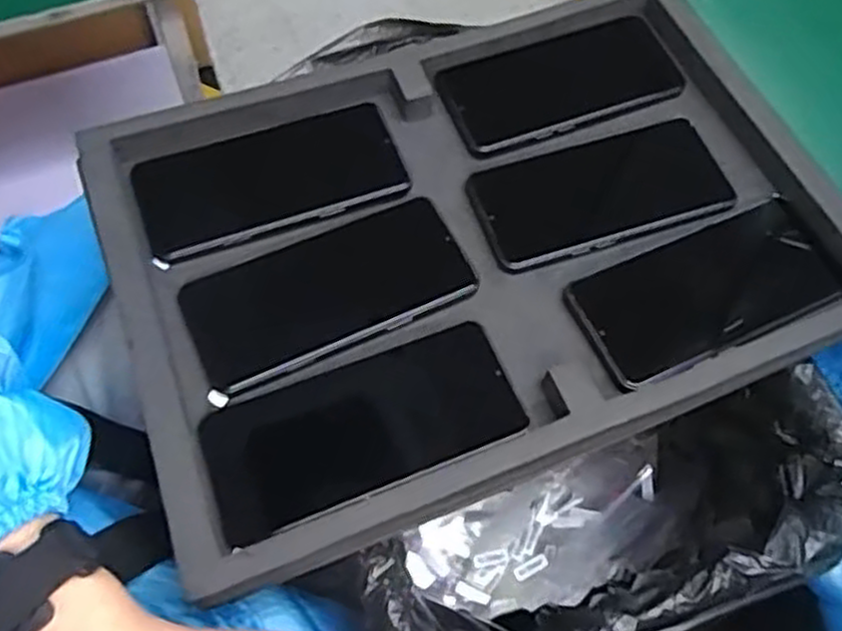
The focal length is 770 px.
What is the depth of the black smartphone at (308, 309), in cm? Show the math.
Edge pixels: (195, 349), (454, 238)
True size across the line of sight ~ 16.8 cm
Size in the image = sqrt((454 - 195)**2 + (349 - 238)**2) = 282 px
Depth = focal length * true size / size in the image = 770 * 16.8 / 282 = 45.9 cm
